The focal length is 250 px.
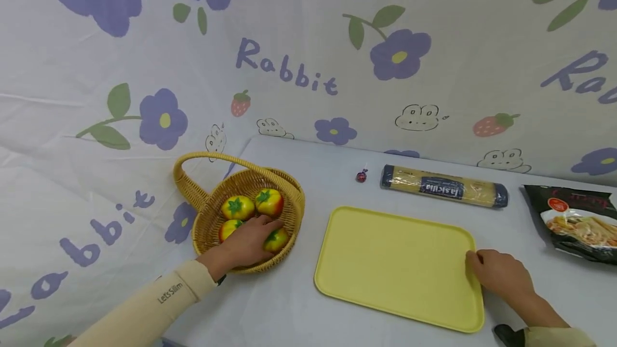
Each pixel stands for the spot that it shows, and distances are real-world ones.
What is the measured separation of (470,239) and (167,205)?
2.088ft

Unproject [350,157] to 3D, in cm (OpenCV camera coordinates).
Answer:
(13.4, -4.6, 71.4)

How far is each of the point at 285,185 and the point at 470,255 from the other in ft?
1.36

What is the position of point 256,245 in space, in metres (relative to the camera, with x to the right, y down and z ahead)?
(-0.084, 0.144, 0.447)

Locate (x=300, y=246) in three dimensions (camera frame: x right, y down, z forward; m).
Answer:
(-0.007, 0.183, 0.559)

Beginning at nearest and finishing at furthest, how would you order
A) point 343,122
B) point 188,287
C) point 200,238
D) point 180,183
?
point 188,287 < point 180,183 < point 200,238 < point 343,122

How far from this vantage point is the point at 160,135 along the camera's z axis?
0.42 meters

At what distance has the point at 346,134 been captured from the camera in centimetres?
69.7

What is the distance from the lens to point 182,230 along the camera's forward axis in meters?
0.58

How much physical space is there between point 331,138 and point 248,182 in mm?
271

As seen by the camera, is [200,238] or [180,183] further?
[200,238]

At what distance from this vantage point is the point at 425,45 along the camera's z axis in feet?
1.52

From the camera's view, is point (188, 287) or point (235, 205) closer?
point (188, 287)

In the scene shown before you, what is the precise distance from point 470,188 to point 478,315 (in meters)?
0.29

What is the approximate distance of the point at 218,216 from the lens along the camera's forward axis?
2.038ft

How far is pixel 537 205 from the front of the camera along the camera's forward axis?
22.07 inches

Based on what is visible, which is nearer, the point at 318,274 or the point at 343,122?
the point at 318,274

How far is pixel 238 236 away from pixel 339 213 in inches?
9.89

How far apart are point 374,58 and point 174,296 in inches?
22.02

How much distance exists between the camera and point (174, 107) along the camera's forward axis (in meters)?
0.44

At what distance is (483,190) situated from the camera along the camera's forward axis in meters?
0.59

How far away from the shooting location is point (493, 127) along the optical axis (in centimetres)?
56.6

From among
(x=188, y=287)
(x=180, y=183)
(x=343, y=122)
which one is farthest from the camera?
(x=343, y=122)
